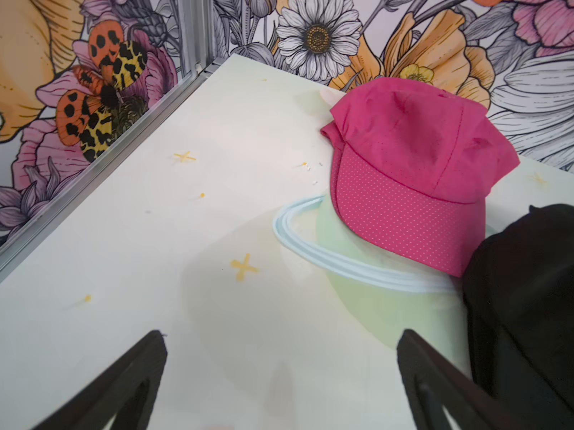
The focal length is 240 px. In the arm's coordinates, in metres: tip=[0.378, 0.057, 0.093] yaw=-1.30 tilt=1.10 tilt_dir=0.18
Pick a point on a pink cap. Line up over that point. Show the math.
Pink cap: pixel (422, 157)
Going straight down, the gripper lands at: (261, 365)
Offset right in the picture ≈ 0.144 m
Offset up in the picture ≈ 0.163 m
Picture right, in the arm's axes = (cos(yaw), sin(yaw)) = (cos(-1.30), sin(-1.30)) = (0.267, -0.964)
Picture up, in the arm's axes = (-sin(yaw), cos(yaw)) = (0.964, 0.267)
Move = offset right · picture right + offset up · picture up = 0.144 · (0.267, -0.964) + 0.163 · (0.964, 0.267) = (0.196, -0.095) m
Target = tip + move = (0.378, 0.057) + (0.196, -0.095) = (0.574, -0.038) m
Distance to move = √(0.196² + (-0.095)²) = 0.218 m
Lined up already (within 0.02 m)? 0.218 ≥ 0.02, so no
